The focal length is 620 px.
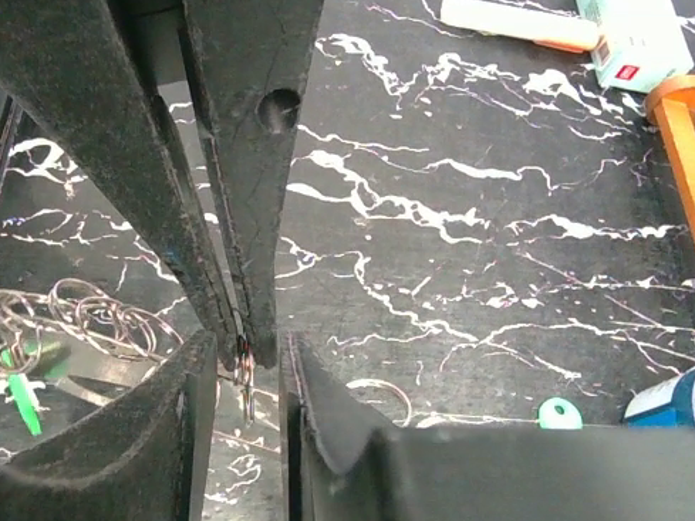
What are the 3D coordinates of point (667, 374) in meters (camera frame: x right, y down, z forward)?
(0.181, 0.065, 0.372)

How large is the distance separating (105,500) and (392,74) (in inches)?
15.99

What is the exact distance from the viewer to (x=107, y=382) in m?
0.28

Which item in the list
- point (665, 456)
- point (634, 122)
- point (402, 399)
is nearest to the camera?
point (665, 456)

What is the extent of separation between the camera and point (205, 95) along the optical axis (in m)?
0.10

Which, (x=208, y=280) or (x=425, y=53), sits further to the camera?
(x=425, y=53)

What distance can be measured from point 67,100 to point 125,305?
0.765ft

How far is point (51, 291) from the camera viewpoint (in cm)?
29.9

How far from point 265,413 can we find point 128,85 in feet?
0.76

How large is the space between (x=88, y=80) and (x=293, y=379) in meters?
0.06

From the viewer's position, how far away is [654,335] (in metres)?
0.38

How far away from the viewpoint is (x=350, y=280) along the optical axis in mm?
347

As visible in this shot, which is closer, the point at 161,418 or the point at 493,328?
the point at 161,418

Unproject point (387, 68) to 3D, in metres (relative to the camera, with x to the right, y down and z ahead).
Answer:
(0.026, -0.133, 0.435)

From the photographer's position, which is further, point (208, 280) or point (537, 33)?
point (537, 33)

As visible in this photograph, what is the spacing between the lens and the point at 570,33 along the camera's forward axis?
0.48 meters

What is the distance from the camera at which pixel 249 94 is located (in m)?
0.10

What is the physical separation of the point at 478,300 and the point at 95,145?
0.29m

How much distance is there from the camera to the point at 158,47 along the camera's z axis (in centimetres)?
10.3

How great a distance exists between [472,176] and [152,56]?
32.4cm

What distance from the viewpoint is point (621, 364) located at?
0.37 metres

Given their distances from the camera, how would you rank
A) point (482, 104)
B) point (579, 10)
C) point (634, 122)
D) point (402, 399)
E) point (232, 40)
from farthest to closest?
point (579, 10), point (634, 122), point (482, 104), point (402, 399), point (232, 40)

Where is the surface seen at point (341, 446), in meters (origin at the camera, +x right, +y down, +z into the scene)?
(-0.001, 0.023, 0.077)
